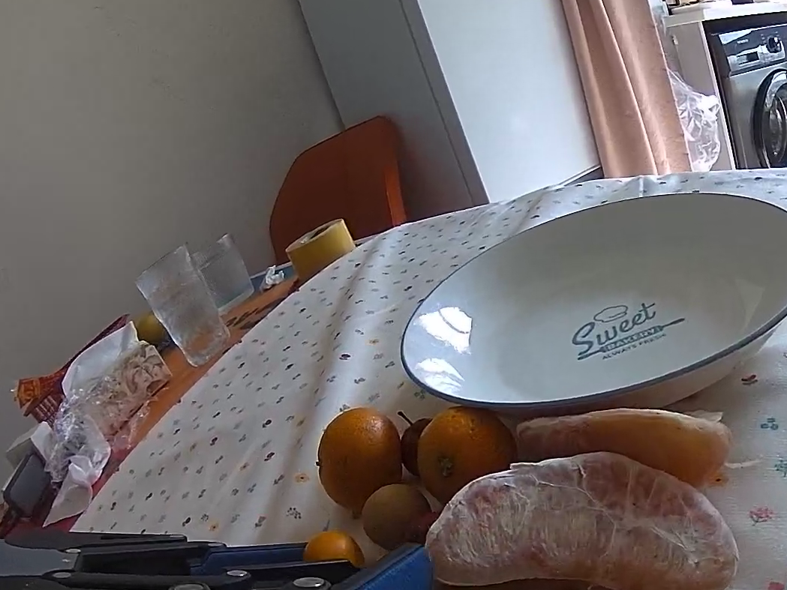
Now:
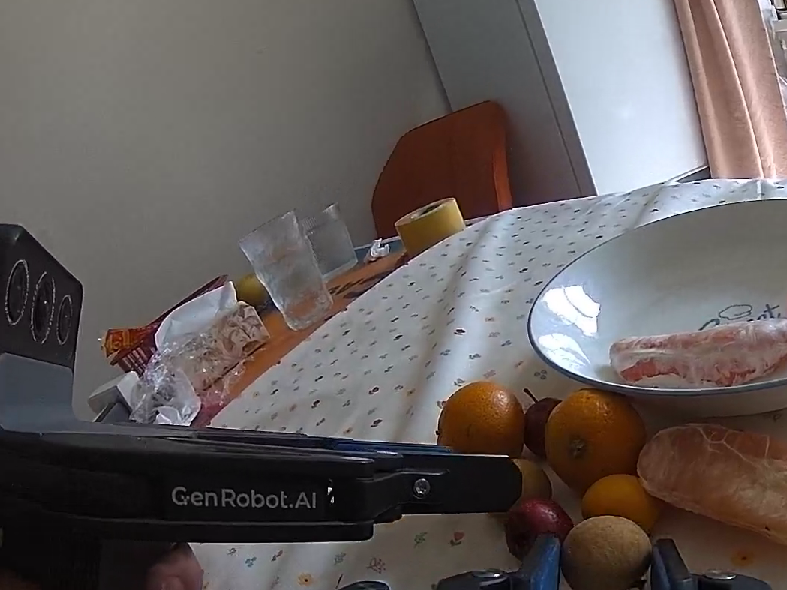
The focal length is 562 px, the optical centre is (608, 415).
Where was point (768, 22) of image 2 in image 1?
[658, 18]
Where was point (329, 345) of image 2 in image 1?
[226, 380]
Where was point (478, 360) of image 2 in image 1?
[363, 384]
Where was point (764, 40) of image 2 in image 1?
[654, 37]
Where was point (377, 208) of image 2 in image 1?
[275, 231]
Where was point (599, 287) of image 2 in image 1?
[471, 303]
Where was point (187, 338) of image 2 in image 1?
[93, 383]
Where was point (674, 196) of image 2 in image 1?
[556, 201]
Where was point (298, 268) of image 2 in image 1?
[194, 303]
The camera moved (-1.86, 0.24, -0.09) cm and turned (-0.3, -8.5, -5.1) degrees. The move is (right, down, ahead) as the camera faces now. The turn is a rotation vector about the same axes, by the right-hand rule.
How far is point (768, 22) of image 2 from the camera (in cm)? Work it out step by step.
Same point in image 1: (658, 18)
Lens distortion: too large to triangulate
Estimated depth ≈ 108.2 cm
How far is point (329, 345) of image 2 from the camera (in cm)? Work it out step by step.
Same point in image 1: (226, 380)
Lens distortion: too large to triangulate
Estimated depth ≈ 45.5 cm
